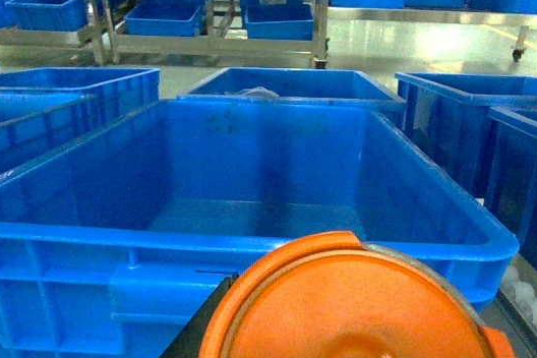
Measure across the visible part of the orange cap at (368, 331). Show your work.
True size ~ 4.7 cm
Endpoints: (205, 331), (498, 331)
Size in pixels = 498 - 205 = 293 px
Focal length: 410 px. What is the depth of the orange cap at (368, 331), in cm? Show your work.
Depth = focal length * true size / size in pixels = 410 * 4.7 / 293 = 6.6 cm
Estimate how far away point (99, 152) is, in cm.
40.1
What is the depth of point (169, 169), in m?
0.62
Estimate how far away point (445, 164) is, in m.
0.74
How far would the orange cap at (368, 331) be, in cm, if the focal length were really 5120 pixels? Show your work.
Depth = focal length * true size / size in pixels = 5120 * 4.7 / 293 = 82.1 cm
